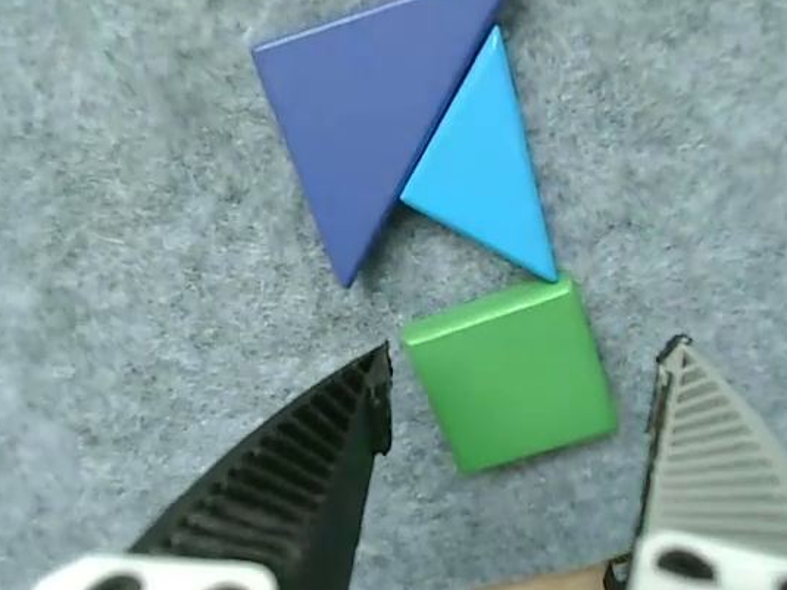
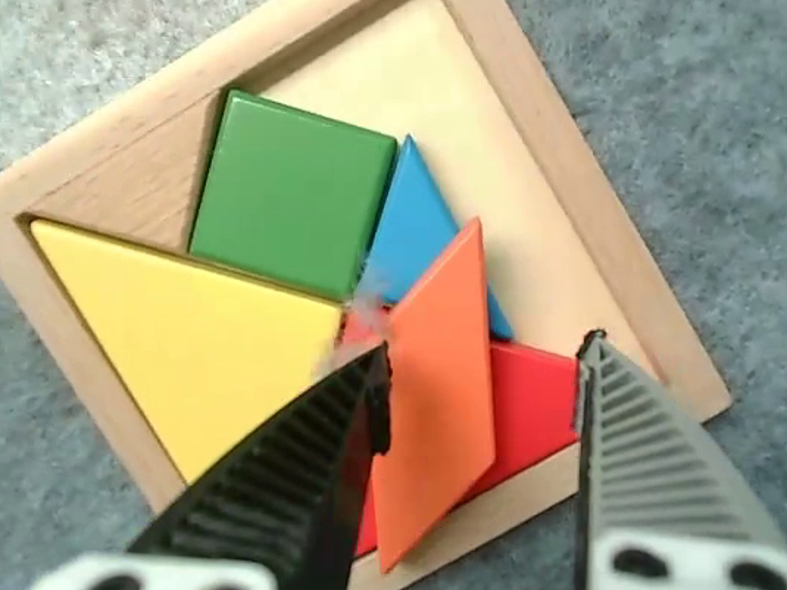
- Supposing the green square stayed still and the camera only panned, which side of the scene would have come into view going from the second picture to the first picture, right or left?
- left
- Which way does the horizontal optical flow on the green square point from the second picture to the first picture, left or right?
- right
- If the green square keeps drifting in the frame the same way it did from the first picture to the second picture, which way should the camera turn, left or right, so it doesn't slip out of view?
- left
